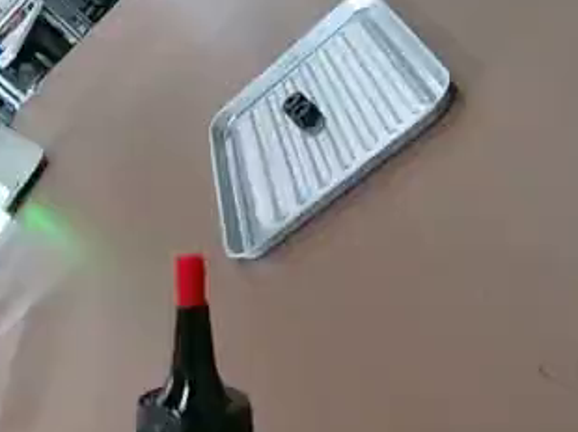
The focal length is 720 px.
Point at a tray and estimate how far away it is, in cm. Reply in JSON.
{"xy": [358, 88], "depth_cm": 56.5}
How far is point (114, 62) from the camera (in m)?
1.27
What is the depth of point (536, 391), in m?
0.30
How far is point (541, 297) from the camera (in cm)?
32.9
